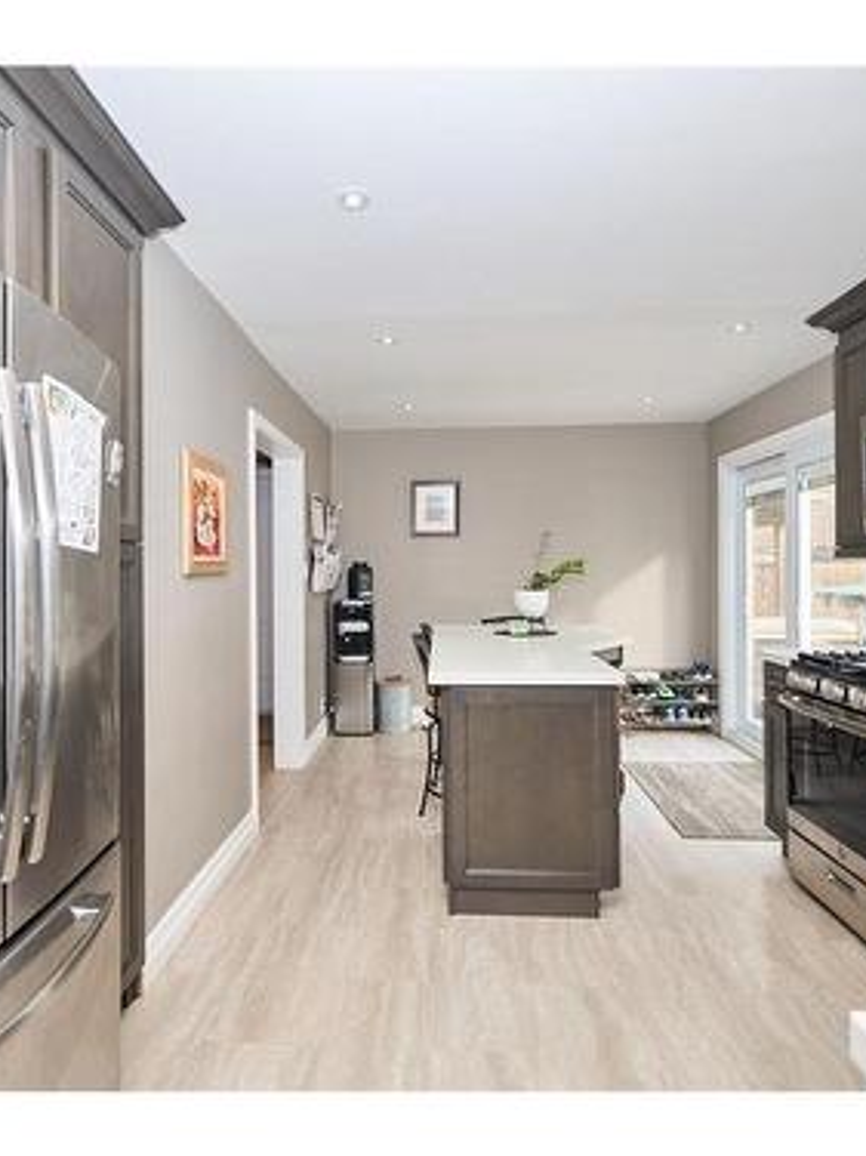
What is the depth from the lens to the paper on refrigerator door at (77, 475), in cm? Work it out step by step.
Edge pixels: (71, 388), (89, 553)
Physical size across the line of sight ≈ 29.3 cm
Size in pixels = √((89 - 71)² + (553 - 388)²) = 166 px
Focal length ≈ 710 px
Depth = focal length · physical size / size in pixels = 710 · 29.3 / 166 = 125.3 cm
